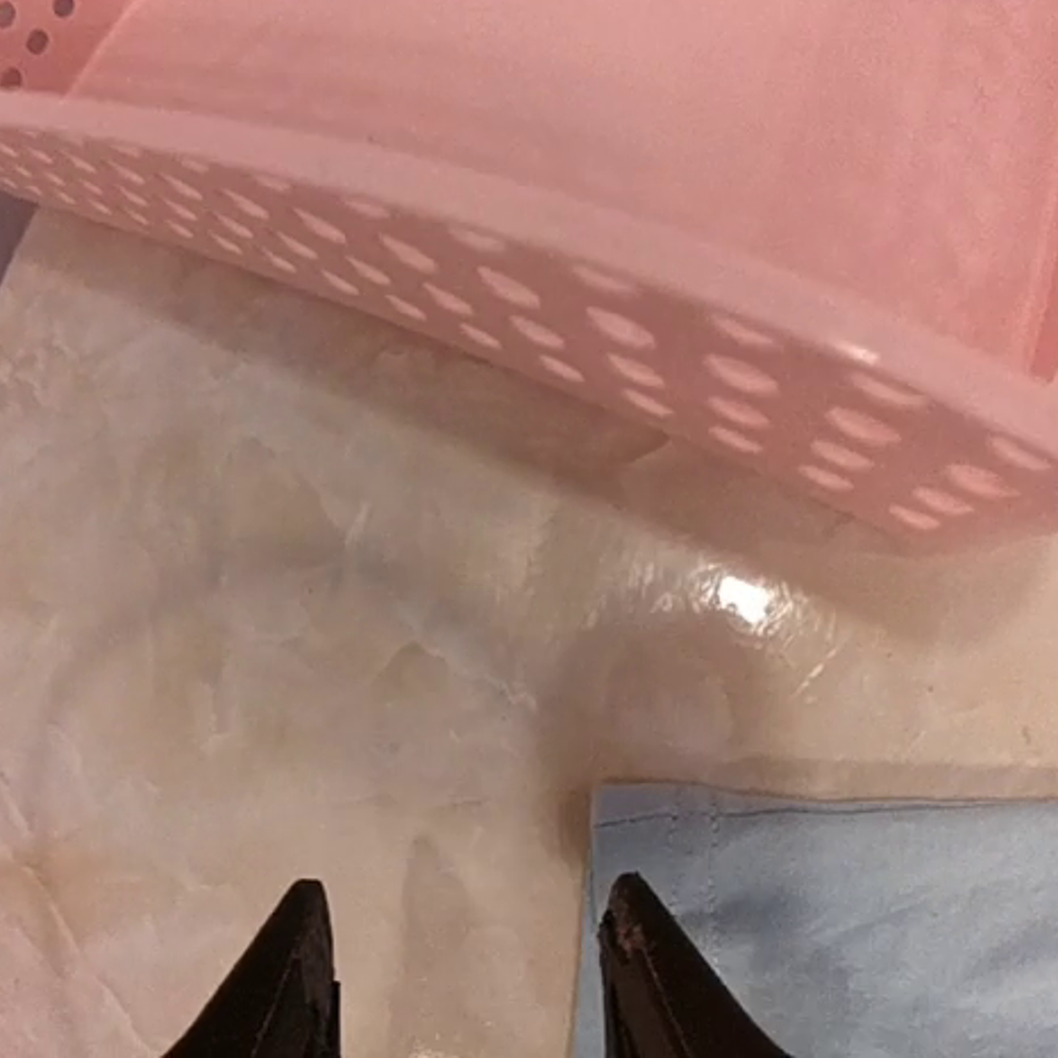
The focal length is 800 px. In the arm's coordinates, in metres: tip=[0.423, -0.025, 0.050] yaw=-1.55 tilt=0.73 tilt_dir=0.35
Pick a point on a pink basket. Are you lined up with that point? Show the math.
Pink basket: pixel (841, 228)
Going straight down, the gripper lands at: (531, 850)
Error right in the picture: about 0.066 m
Error up in the picture: about 0.111 m
Picture right, in the arm's axes = (cos(yaw), sin(yaw)) = (cos(-1.55), sin(-1.55)) = (0.021, -1.000)
Picture up, in the arm's axes = (-sin(yaw), cos(yaw)) = (1.000, 0.021)
Move = error right * picture right + error up * picture up = 0.066 * (0.021, -1.000) + 0.111 * (1.000, 0.021) = (0.112, -0.064) m
Target = tip + move = (0.423, -0.025) + (0.112, -0.064) = (0.535, -0.089) m
Distance to move = sqrt(0.112^2 + (-0.064)^2) = 0.129 m
Lined up (within 0.02 m)? 0.129 >= 0.02, so no
